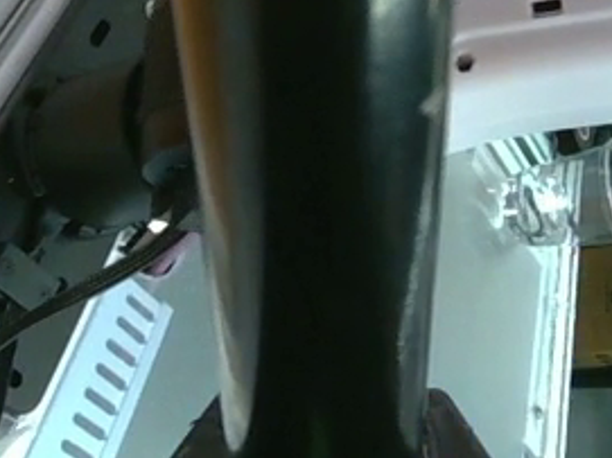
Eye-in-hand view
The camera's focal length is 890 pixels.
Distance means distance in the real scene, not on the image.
- the spot at column 16, row 217 to the spot at column 269, row 357 straight line: 29.2 cm
- measured depth of the spot at column 16, row 217: 33.8 cm
- camera-to-spot at column 269, row 357 distance: 6.7 cm
- sensor-to-spot at column 529, row 181 distance: 75.0 cm
- depth reading for the spot at column 251, row 287: 6.4 cm
- farther object (the spot at column 260, row 265 | the spot at column 95, row 429): the spot at column 95, row 429
- the spot at column 114, row 222 z distance from camera: 34.8 cm
